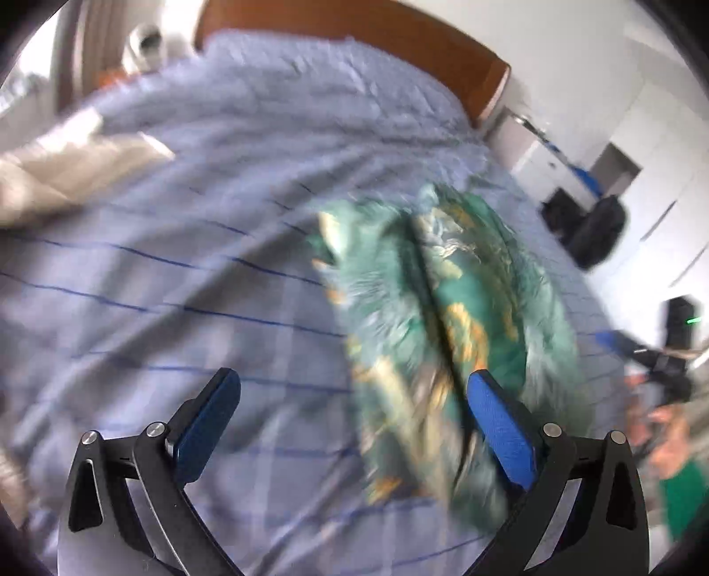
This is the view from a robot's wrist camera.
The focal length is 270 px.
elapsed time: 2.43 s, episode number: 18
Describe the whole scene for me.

A bed with a blue-grey, lined cover fills most of the view, with a crumpled green and gold patterned cloth item lying on it. A gripper with blue pads reaches in from the bottom, and part of a hand and another dark device with a blue part show at the right edge. Behind the bed are a brown headboard and white walls or cupboards.

In this image, is the point at (x=415, y=64) over 200cm away from the camera?

No

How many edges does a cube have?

12 edges

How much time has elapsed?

The elapsed time is 2.43 s.

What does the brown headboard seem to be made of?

It looks like it is made of wood.

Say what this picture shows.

It shows a gripper held over a bed where a green and gold patterned piece of fabric is lying.

